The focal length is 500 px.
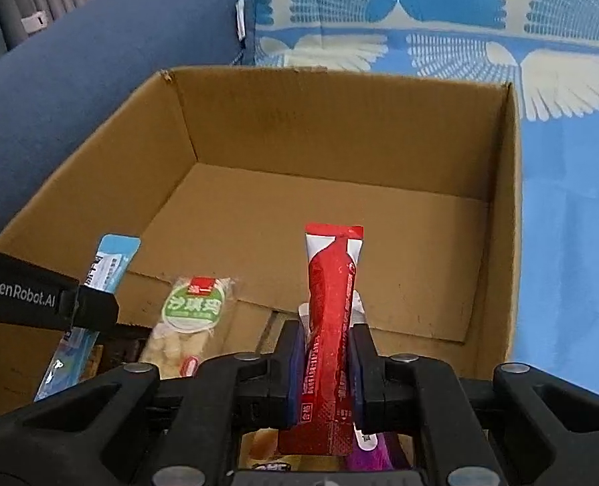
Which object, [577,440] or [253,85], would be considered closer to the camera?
[577,440]

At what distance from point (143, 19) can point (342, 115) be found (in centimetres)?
27.4

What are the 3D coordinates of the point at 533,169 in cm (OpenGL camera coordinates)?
(21.4, 6.6, -42.2)

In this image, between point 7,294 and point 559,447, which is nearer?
point 559,447

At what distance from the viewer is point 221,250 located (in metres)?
0.380

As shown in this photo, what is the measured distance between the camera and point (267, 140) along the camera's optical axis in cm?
40.8

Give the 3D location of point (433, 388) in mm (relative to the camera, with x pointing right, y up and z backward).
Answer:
(23, -26, -84)

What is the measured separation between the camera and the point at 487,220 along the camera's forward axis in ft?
1.154

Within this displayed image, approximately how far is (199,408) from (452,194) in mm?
336

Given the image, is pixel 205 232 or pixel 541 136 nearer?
pixel 205 232

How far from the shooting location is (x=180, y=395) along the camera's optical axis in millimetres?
88

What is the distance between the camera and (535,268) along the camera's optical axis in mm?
351

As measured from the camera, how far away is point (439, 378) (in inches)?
3.47

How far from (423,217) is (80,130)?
0.952 feet

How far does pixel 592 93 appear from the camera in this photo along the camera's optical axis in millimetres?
477

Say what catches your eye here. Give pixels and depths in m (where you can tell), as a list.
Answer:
- red stick (330, 298): 0.155 m
- cardboard box (506, 198)

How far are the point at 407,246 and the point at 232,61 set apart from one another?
15.12 inches

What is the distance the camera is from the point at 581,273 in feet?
1.104
